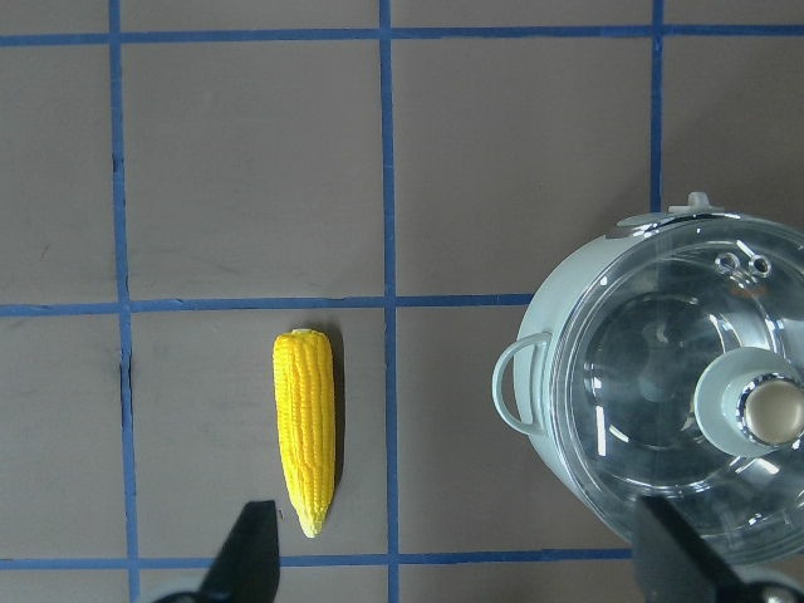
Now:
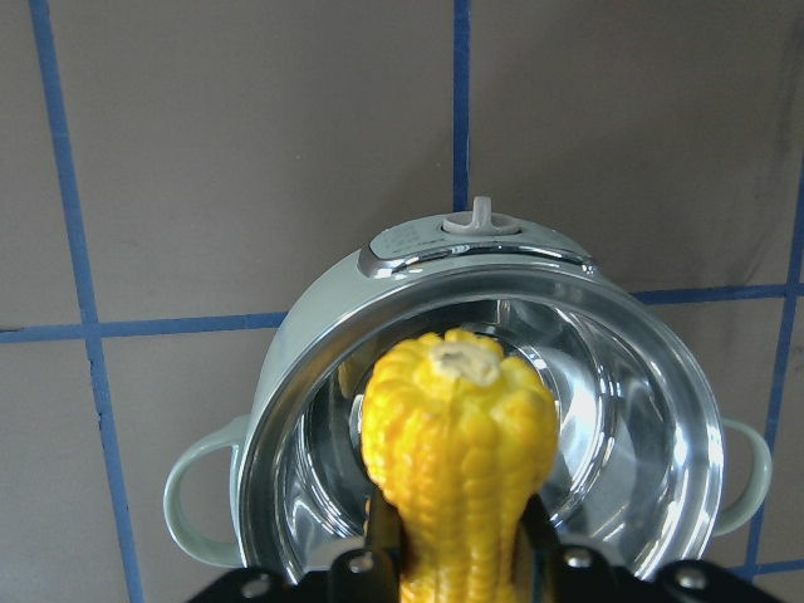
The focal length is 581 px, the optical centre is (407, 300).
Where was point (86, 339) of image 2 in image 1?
[385, 308]
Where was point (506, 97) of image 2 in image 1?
[687, 145]
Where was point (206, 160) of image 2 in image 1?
[481, 184]
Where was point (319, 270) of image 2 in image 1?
[552, 263]
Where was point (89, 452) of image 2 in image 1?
[375, 395]
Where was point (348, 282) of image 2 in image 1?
[608, 245]
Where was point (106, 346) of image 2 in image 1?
[398, 313]
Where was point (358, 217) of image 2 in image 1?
[582, 226]
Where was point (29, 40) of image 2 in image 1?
[378, 107]
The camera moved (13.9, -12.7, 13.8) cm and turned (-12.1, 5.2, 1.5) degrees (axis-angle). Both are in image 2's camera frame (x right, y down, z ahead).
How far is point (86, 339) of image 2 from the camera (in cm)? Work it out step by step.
In image 1: (385, 308)
Lens distortion: small
Without the rotation = (385, 308) rotated by (12.1, -5.2, -1.5) degrees = (329, 185)
Parallax in x = 329 - 86 = 243 px
Pixels from centre = 329 - 407 = -78 px
Depth = (focal length · move right - pixels from centre · move ahead) / parallax = (581 · 13.9 - (-78) · 13.8) / 243 = (8075.9 - (-1076.4)) / 243 = 9152.3 / 243 = 37.7 cm
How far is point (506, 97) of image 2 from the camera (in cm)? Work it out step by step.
In image 1: (687, 145)
Lens distortion: small
Without the rotation = (687, 145) rotated by (12.1, -5.2, -1.5) degrees = (639, 6)
Parallax in x = 639 - 506 = 133 px
Pixels from centre = 639 - 407 = 232 px
Depth = (focal length · move right - pixels from centre · move ahead) / parallax = (581 · 13.9 - 232 · 13.8) / 133 = (8075.9 - 3201.6) / 133 = 4874.3 / 133 = 36.6 cm
